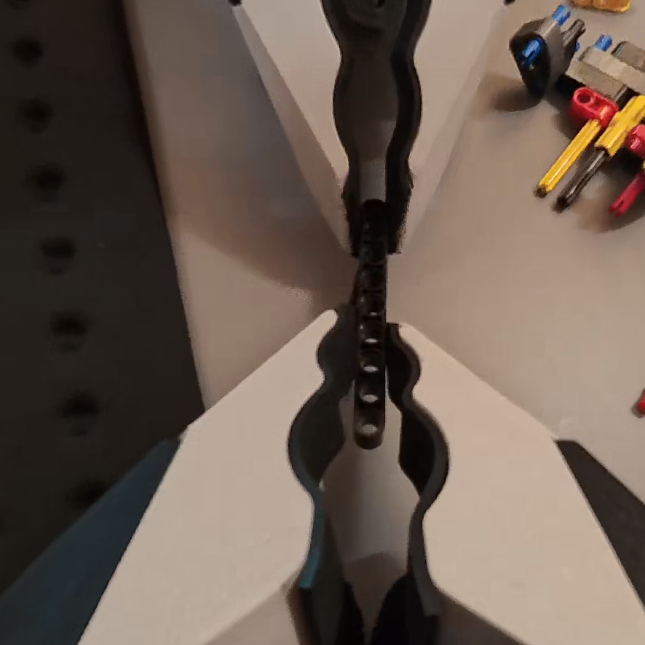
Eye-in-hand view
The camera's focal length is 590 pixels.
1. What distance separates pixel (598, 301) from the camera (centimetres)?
18.1
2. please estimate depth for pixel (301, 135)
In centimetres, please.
15.8
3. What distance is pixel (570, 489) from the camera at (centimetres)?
8.0
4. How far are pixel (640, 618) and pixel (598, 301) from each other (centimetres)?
13.8
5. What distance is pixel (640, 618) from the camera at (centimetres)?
6.1
